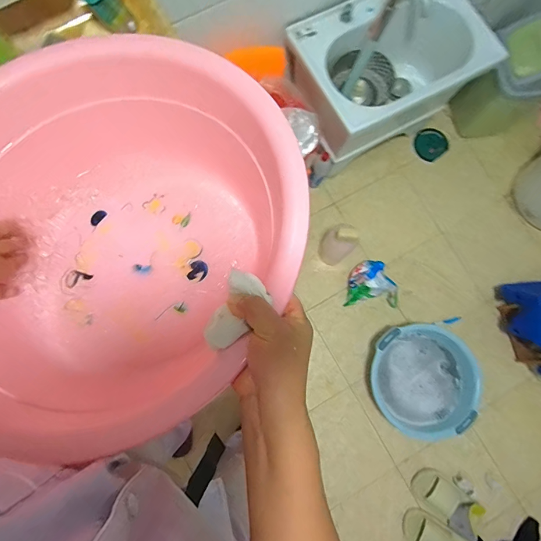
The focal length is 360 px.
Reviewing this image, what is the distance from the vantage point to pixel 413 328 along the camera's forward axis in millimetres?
1316

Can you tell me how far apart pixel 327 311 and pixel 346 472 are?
591 millimetres

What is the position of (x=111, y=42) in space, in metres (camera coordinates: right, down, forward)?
(-0.198, -0.283, 0.448)

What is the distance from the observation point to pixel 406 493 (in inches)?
50.81

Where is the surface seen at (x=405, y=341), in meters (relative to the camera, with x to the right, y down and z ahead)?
(0.494, 0.259, 1.325)

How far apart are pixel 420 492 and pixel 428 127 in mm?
1420

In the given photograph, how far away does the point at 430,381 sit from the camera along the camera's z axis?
51.45 inches

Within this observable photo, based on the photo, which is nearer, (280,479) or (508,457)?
(280,479)

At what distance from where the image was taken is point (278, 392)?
11.20 inches

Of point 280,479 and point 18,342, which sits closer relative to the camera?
point 280,479

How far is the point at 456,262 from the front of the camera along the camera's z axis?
1477 millimetres

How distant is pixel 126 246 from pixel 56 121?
19.5 centimetres

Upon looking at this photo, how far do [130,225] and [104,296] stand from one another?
121mm

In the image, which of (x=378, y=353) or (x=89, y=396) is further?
(x=378, y=353)

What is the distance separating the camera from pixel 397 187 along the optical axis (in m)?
1.542

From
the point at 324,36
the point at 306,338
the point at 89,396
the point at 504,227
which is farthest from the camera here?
the point at 504,227

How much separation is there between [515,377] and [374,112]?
44.88 inches

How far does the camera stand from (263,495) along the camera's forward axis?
0.944 feet

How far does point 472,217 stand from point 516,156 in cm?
33.9

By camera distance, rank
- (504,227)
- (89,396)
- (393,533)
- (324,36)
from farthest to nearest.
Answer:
(504,227)
(393,533)
(324,36)
(89,396)

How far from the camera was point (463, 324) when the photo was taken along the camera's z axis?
57.29 inches

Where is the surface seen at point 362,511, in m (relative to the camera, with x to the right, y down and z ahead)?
(0.329, 0.867, 1.297)

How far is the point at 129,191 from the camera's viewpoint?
57.3cm
